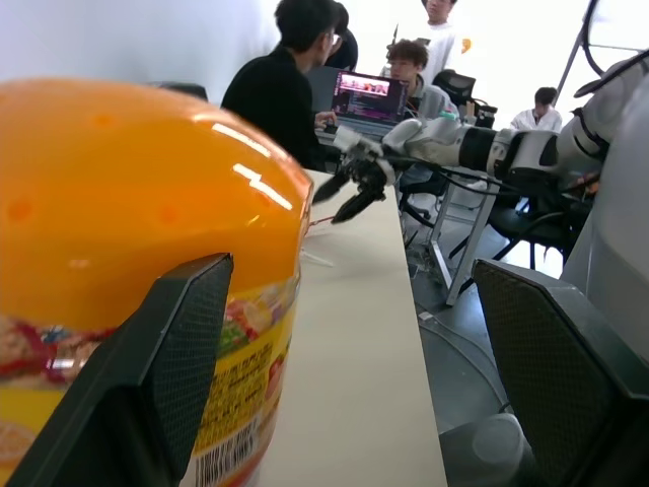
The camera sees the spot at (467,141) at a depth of 51.5 cm.
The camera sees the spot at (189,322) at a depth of 7.3 cm.
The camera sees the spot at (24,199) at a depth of 8.5 cm.
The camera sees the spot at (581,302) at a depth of 7.1 cm.
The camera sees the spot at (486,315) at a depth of 9.9 cm.
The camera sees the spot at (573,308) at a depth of 7.0 cm.
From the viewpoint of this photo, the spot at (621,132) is 33.9 cm away.
